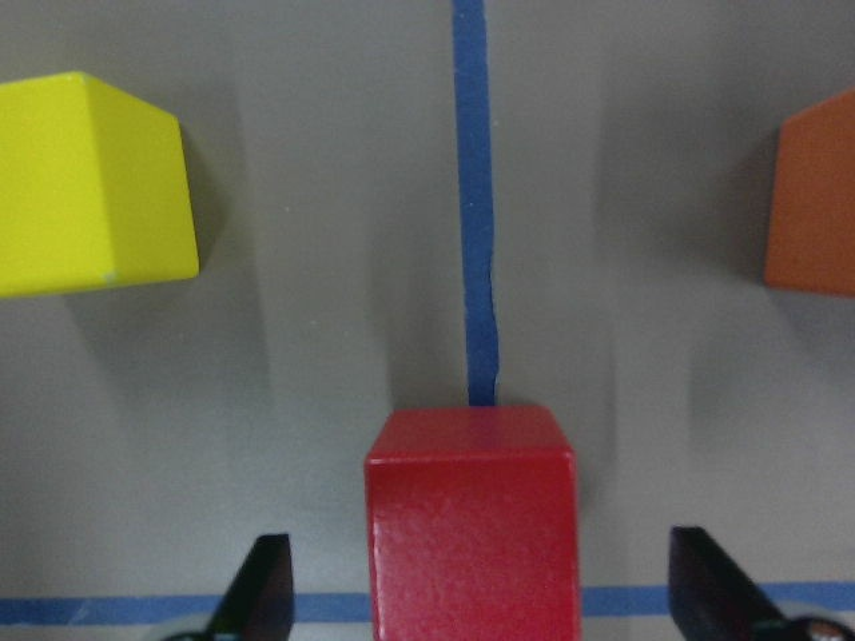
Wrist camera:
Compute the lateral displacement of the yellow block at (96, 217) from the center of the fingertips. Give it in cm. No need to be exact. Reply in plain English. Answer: Relative to the jaws, the side-to-side position of the yellow block at (96, 217) is 9 cm left.
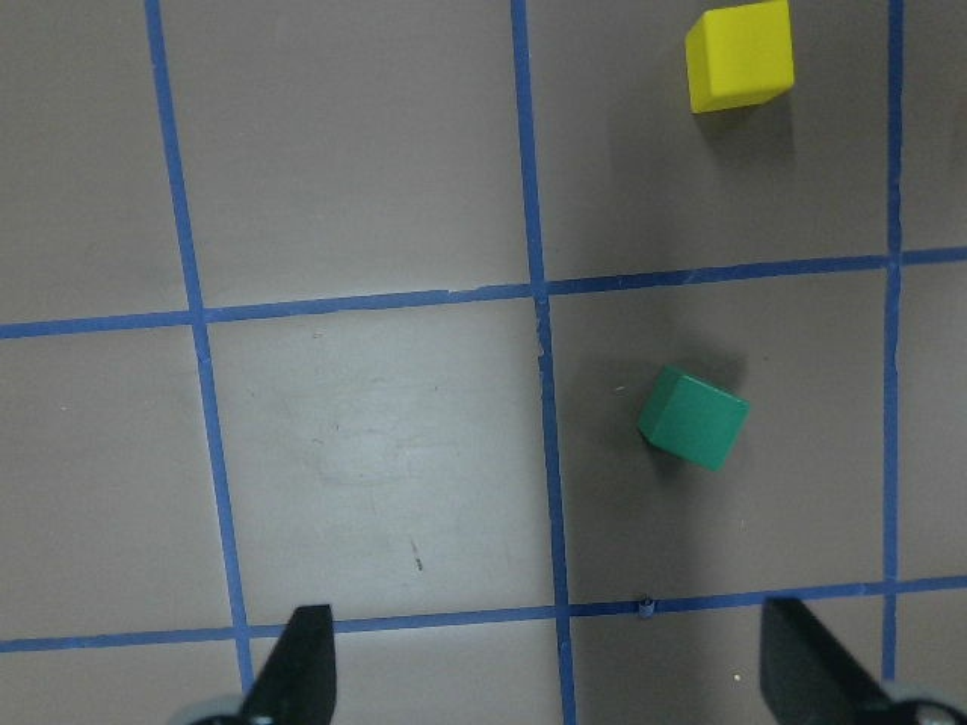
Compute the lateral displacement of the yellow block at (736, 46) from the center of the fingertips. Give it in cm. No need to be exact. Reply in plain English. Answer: Relative to the jaws, the side-to-side position of the yellow block at (736, 46) is 13 cm right.
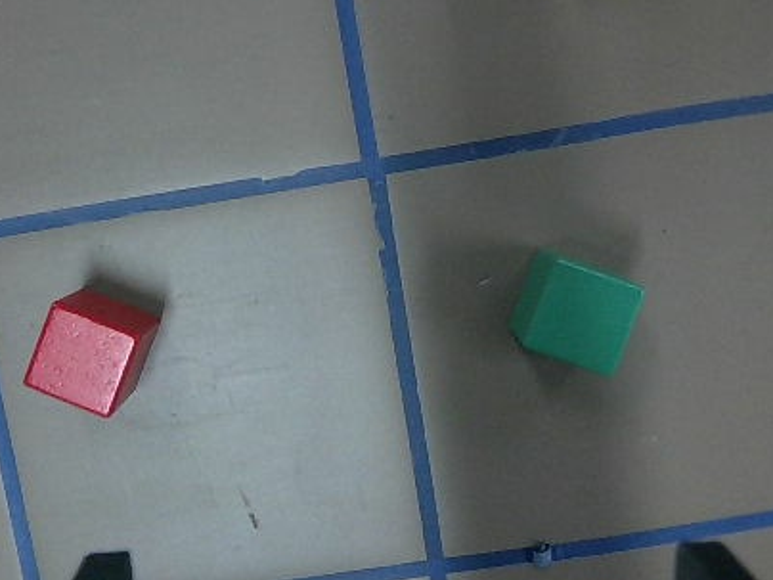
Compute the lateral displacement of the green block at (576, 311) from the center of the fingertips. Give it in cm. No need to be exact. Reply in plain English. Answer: Relative to the jaws, the side-to-side position of the green block at (576, 311) is 11 cm right.
